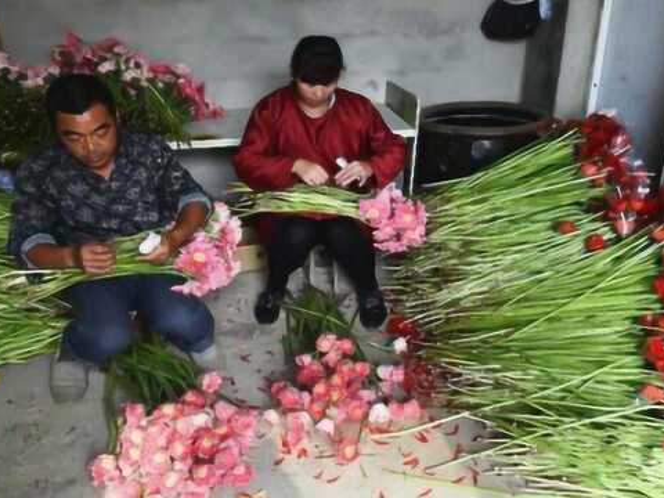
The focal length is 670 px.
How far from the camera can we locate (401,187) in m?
2.78

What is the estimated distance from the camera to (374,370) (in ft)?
6.49

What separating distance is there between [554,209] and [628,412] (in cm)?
67

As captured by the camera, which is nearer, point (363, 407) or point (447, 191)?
point (363, 407)

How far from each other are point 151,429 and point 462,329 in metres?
0.90

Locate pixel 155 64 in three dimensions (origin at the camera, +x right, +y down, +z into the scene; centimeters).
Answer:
(-69, -72, 257)

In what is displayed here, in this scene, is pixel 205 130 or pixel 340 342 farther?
pixel 205 130

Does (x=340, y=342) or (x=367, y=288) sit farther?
(x=367, y=288)

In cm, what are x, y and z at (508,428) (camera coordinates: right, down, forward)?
(43, 44, 166)

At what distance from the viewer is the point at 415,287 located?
2207 mm

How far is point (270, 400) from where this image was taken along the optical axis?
187 cm

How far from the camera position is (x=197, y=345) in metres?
1.96

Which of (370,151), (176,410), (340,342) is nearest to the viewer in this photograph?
(176,410)

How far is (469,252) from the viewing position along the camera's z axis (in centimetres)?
205

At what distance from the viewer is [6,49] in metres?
2.64

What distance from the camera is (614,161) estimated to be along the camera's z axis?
6.45 ft

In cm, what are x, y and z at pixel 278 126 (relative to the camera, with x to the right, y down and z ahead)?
(-17, -39, 214)

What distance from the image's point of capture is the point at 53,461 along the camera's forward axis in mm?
1639

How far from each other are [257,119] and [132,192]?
0.53 meters

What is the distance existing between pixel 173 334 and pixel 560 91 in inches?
73.8

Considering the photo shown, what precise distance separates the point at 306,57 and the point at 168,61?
1094 millimetres

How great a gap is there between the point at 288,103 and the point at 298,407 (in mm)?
970

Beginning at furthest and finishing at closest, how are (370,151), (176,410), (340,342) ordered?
(370,151) > (340,342) > (176,410)
